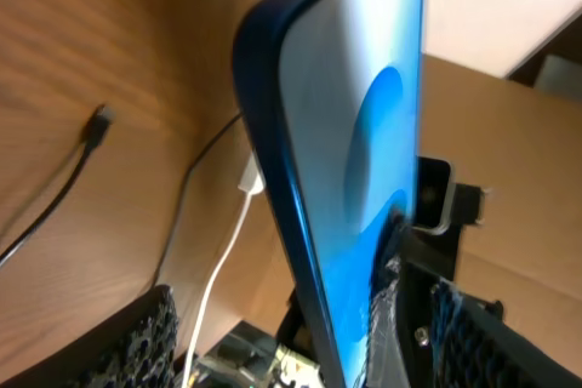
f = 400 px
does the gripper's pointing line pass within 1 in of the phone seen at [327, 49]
no
